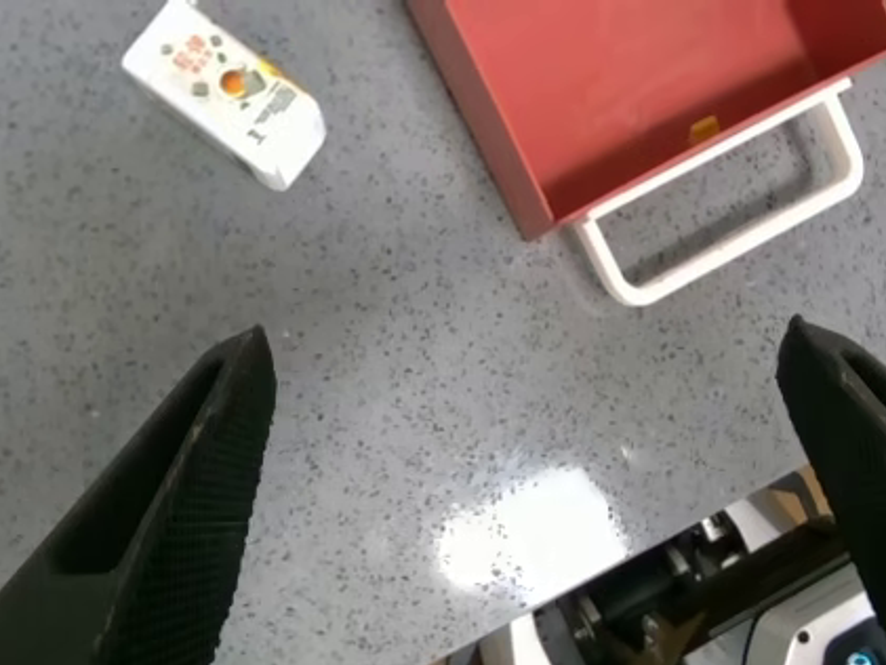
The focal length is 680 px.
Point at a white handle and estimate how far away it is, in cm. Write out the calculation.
Pixel: (767, 228)
Edges: (595, 270), (852, 133)
Apparent size = sqrt((852 - 595)^2 + (270 - 133)^2) = 291 px
Actual size ≈ 15.2 cm
Depth = focal length * actual size / apparent size = 680 * 15.2 / 291 = 35.5 cm
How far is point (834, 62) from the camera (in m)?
0.357
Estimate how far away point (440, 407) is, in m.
0.352
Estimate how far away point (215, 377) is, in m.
0.107
